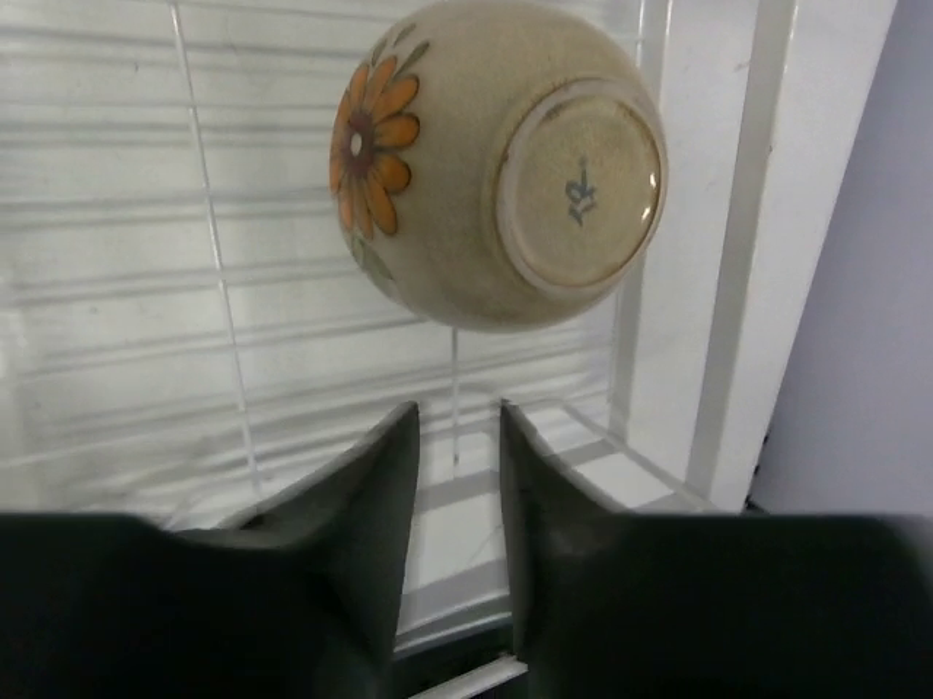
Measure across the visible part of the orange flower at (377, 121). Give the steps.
Real size: about 4.9 cm
Endpoints: (357, 225), (391, 57)
Size in the image = sqrt((391 - 357)^2 + (225 - 57)^2) = 171 px
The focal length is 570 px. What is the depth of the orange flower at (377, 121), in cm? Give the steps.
Distance = focal length * real size / size in the image = 570 * 4.9 / 171 = 16.3 cm
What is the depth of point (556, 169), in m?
0.155
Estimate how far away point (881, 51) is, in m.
0.374
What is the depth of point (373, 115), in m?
0.162
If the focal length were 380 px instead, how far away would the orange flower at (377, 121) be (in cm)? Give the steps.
Distance = focal length * real size / size in the image = 380 * 4.9 / 171 = 10.9 cm
